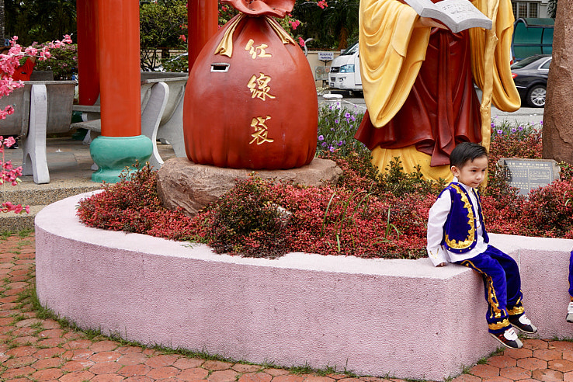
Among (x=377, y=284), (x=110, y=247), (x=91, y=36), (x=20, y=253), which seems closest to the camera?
(x=377, y=284)

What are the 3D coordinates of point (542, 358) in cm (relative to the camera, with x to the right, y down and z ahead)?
(134, 88, 392)

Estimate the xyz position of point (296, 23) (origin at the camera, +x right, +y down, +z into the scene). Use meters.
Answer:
(0.08, -1.28, 5.77)

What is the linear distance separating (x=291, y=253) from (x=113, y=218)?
1.31m

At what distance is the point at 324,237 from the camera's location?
419cm

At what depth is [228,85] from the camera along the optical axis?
4715 millimetres

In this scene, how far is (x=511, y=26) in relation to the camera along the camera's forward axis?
17.4 ft

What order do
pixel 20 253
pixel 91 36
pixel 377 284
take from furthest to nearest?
pixel 91 36
pixel 20 253
pixel 377 284

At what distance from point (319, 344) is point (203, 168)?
149 cm

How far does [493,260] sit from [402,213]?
79 centimetres

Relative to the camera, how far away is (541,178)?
16.6 ft

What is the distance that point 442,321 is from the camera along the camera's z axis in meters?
3.63

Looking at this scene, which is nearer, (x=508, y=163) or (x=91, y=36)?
(x=508, y=163)

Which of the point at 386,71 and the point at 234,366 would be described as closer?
the point at 234,366

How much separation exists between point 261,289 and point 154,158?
406cm

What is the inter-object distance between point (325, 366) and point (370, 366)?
0.23 metres

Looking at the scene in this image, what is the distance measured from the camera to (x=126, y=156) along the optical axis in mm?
7249

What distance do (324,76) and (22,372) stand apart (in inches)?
975

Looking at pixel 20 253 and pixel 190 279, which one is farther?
pixel 20 253

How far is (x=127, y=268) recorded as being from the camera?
14.1 ft

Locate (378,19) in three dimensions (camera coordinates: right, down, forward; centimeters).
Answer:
(63, -119, 514)

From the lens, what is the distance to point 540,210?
176 inches

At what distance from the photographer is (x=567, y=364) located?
3822 mm
